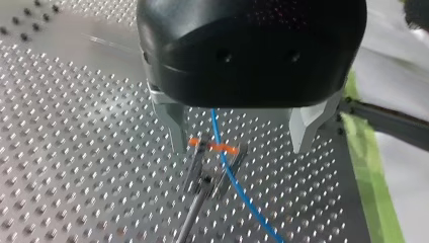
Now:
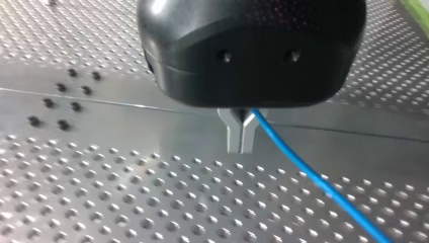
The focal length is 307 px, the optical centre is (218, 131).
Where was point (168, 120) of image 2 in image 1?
[101, 49]
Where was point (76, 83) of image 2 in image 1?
[39, 11]
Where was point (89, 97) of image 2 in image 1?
[47, 23]
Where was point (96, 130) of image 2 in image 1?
[47, 44]
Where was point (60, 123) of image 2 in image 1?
[22, 35]
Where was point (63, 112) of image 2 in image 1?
[25, 29]
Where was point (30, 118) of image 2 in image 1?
[2, 28]
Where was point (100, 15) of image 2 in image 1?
out of view
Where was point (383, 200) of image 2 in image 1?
[226, 121]
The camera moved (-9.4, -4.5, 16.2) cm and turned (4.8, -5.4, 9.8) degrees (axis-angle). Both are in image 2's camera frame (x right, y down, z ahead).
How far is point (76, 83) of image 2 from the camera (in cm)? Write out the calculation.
In image 1: (39, 11)
Lens distortion: small
Without the rotation = (39, 11) rotated by (-4.8, 5.4, -9.8) degrees = (65, 72)
Parallax in x = 65 - 76 = -11 px
Pixels from centre = 65 - 218 = -153 px
Depth = (focal length * move right - pixels from centre * move ahead) / parallax = (307 * (-9.4) - (-153) * 16.2) / (-11) = (-2885.8 - (-2478.6)) / (-11) = -407.2 / (-11) = 37.0 cm
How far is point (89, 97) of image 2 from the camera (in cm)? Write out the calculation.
In image 1: (47, 23)
Lens distortion: small
Without the rotation = (47, 23) rotated by (-4.8, 5.4, -9.8) degrees = (74, 81)
Parallax in y = 81 - 97 = -16 px
Pixels from centre = 81 - 131 = -50 px
Depth = (focal length * move down - pixels from centre * move ahead) / parallax = (307 * (-4.5) - (-50) * 16.2) / (-16) = (-1381.5 - (-810)) / (-16) = -571.5 / (-16) = 35.7 cm
